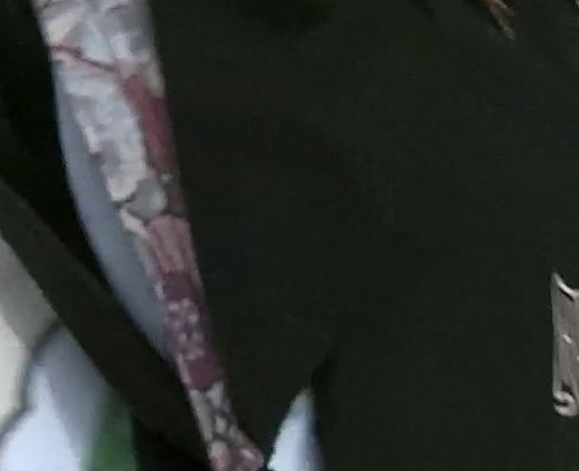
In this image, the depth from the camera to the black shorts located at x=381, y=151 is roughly 9.9 in.
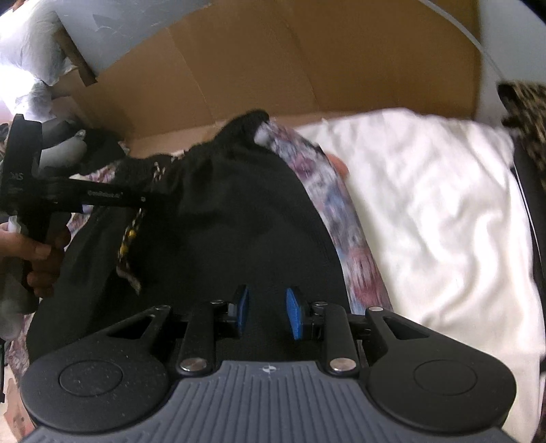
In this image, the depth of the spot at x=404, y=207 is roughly 8.1 in.
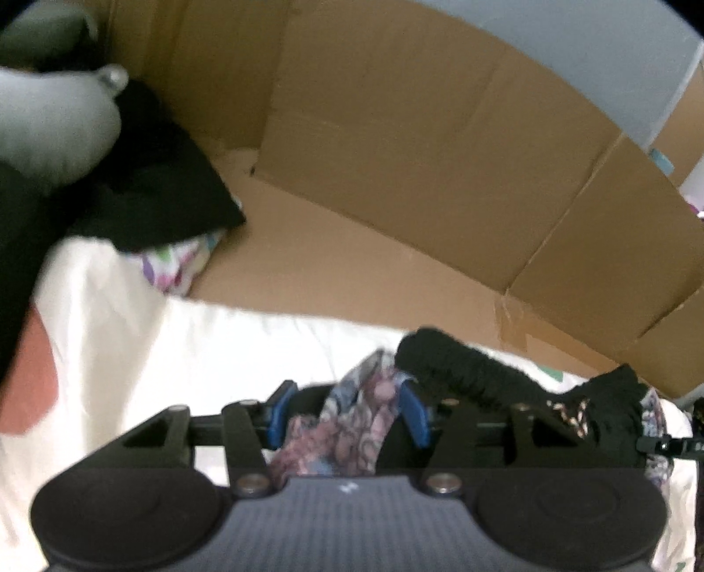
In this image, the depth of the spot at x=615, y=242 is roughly 9.4 in.
